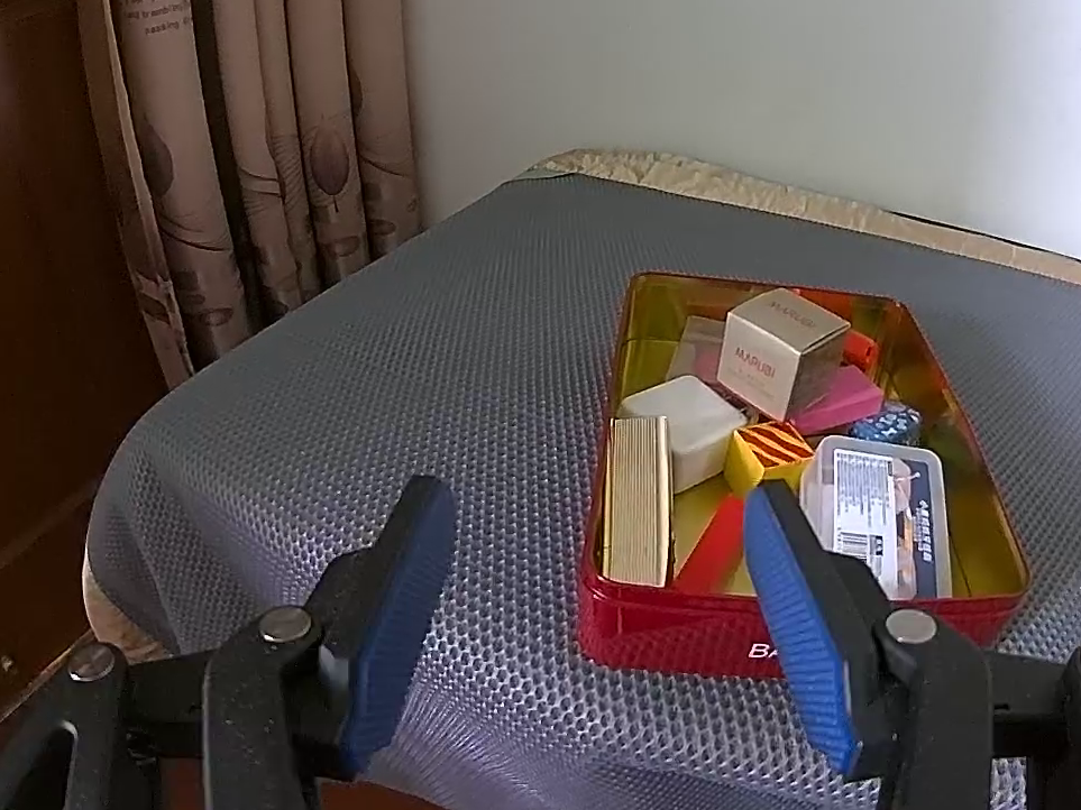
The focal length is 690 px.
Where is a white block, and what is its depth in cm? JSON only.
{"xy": [680, 441], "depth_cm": 31.8}
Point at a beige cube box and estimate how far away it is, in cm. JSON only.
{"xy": [781, 361], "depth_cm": 30.9}
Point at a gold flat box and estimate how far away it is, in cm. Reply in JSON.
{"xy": [641, 514], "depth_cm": 27.3}
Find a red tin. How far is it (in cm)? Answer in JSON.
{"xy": [699, 626], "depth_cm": 22.2}
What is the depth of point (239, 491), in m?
0.321
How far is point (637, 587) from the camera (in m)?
0.219
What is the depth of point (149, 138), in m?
0.590
